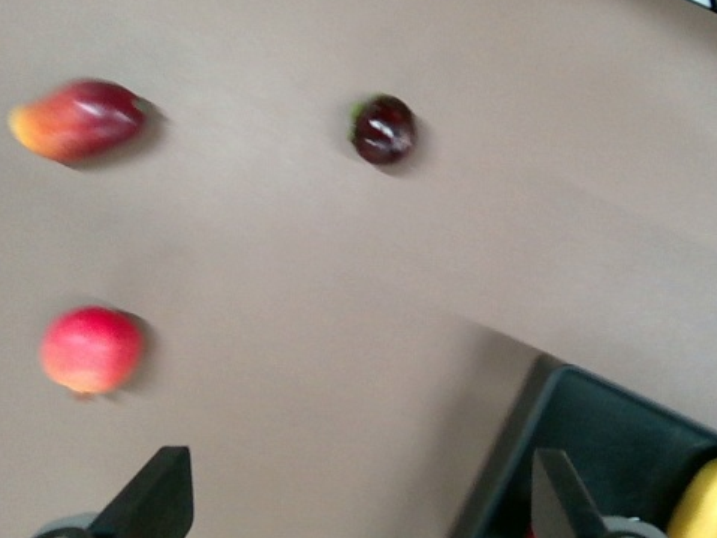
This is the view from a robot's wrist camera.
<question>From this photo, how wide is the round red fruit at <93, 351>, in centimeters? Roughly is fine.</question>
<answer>8 cm</answer>
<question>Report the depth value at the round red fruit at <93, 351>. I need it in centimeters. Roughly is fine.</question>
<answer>51 cm</answer>
